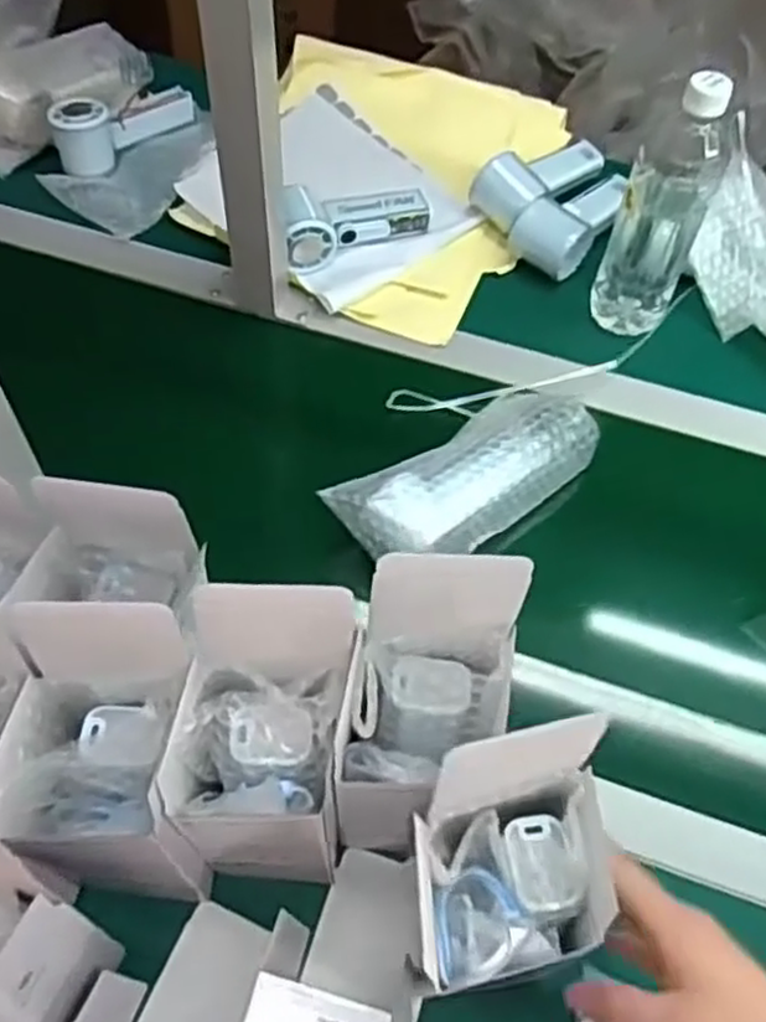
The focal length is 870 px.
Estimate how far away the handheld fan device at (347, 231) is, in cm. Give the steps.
Edges: (283, 221), (430, 221)
True size ≈ 13.6 cm
Size in pixels = 430 − 283 = 147 px
Distance from the camera = focal length × true size / size in pixels = 870 × 13.6 / 147 = 80.5 cm
